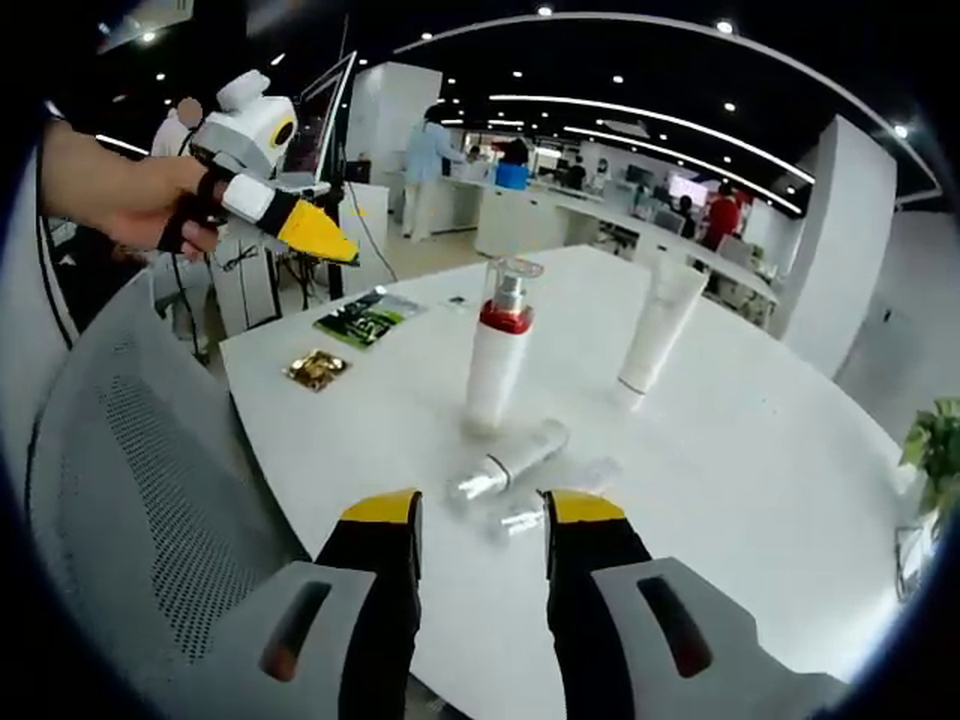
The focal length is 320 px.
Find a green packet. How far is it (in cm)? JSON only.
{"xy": [357, 323], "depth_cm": 43.1}
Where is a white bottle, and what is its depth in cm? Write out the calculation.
Pixel: (504, 323)
Opposite edges: (475, 341), (525, 351)
Span in pixels = √((525 − 475)² + (351 − 341)²) = 51 px
Real span ≈ 4.0 cm
Distance = focal length × real span ÷ span in pixels = 320 × 4.0 ÷ 51 = 25.1 cm
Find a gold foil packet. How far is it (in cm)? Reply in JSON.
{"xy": [318, 368], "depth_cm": 33.9}
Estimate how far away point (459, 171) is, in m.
3.084
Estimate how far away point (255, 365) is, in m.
0.323
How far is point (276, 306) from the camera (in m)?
1.380
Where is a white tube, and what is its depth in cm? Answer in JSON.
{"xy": [678, 285], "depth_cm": 27.1}
